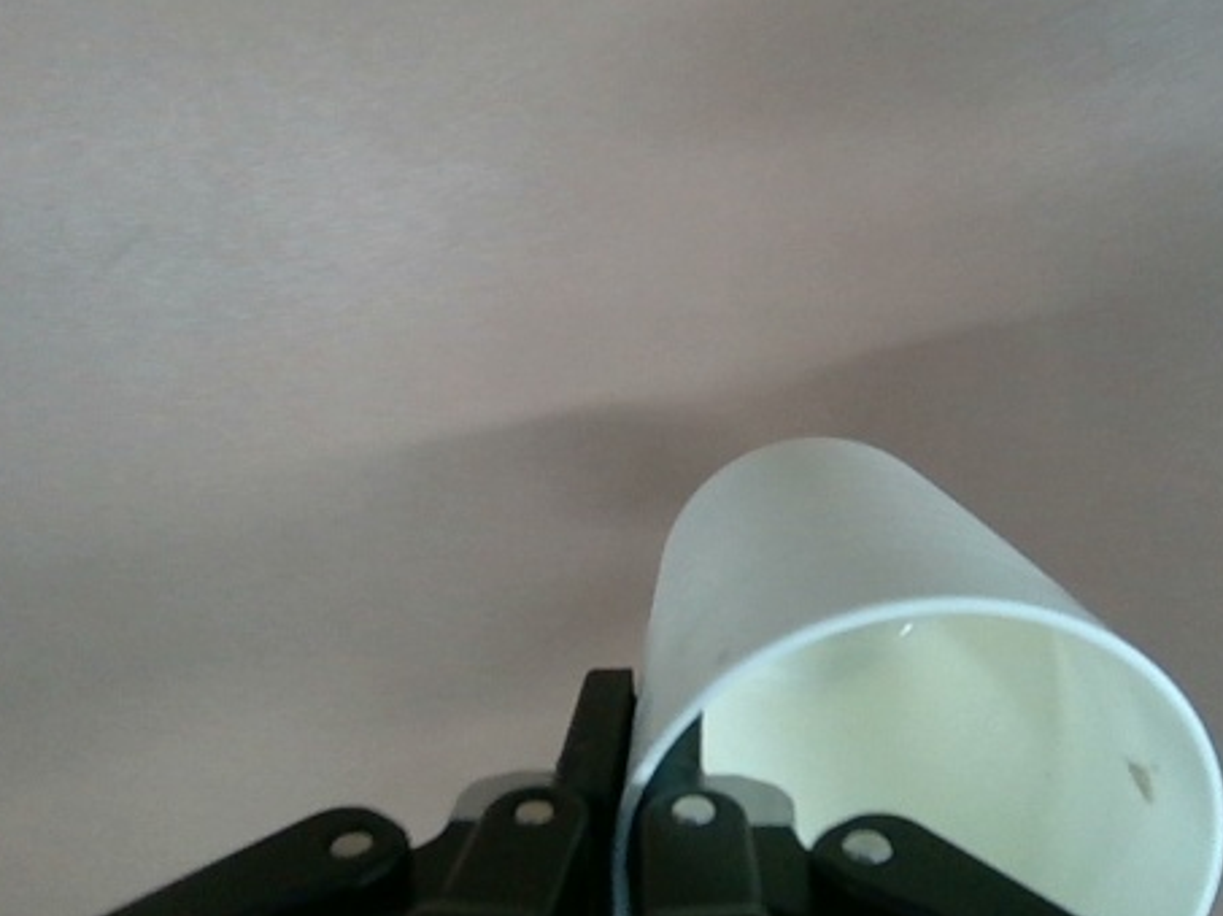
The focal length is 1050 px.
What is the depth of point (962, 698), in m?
0.190
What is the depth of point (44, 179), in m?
0.244
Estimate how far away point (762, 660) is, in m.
0.116
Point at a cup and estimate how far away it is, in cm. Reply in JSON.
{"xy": [867, 652], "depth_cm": 21.4}
